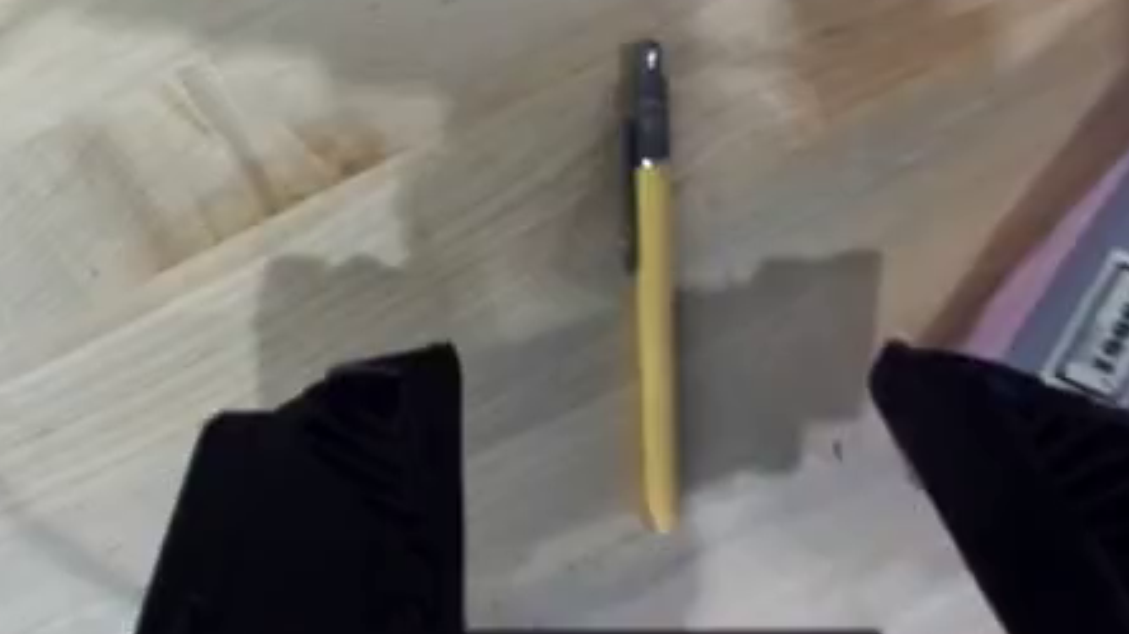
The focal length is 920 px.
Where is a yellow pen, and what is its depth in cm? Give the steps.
Position in the image: (650, 216)
Opposite edges: (642, 44), (661, 531)
Apparent size = √((661 − 642)² + (531 − 44)²) = 487 px
Actual size ≈ 14.5 cm
Depth = focal length × actual size / apparent size = 920 × 14.5 / 487 = 27.4 cm
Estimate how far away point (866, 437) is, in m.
0.292
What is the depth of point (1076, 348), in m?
0.241
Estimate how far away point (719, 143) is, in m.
0.268
